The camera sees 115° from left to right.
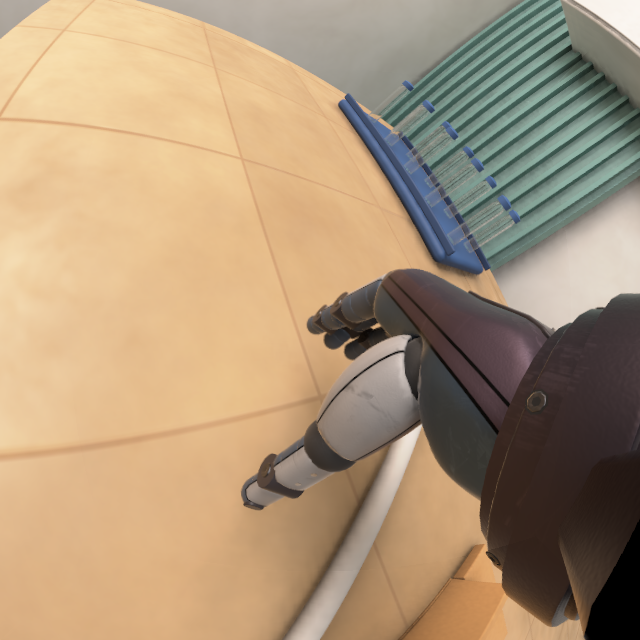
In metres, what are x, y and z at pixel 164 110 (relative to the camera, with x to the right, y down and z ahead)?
(-0.162, -0.218, 0.256)

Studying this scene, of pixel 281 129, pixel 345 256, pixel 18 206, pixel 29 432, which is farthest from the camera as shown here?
pixel 281 129

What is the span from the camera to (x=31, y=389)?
0.107 metres

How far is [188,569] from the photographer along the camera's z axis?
0.117 meters

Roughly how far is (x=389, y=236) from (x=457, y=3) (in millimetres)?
1681

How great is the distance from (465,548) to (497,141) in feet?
5.270

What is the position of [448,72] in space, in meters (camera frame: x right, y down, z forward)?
(0.697, -1.342, 1.272)

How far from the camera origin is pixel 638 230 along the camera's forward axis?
0.871m

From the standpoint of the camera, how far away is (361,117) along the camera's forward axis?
0.609 meters

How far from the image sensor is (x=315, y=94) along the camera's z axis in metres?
0.602

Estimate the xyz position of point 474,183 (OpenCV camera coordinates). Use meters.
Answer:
(0.720, -0.636, 1.279)

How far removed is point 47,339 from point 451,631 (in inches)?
13.09

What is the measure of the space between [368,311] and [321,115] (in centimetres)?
56.9

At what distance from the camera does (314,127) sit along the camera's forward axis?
0.479m

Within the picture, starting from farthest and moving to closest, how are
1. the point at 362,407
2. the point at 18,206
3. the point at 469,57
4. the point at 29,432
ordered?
1. the point at 469,57
2. the point at 18,206
3. the point at 29,432
4. the point at 362,407

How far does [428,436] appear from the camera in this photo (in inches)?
2.64

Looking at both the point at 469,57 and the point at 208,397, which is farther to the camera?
the point at 469,57

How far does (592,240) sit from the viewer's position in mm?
1048

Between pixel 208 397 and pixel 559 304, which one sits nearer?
pixel 208 397

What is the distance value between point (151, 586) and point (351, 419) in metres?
0.137

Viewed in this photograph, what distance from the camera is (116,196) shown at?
0.604 ft

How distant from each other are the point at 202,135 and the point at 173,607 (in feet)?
1.242

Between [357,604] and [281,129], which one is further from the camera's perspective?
[281,129]
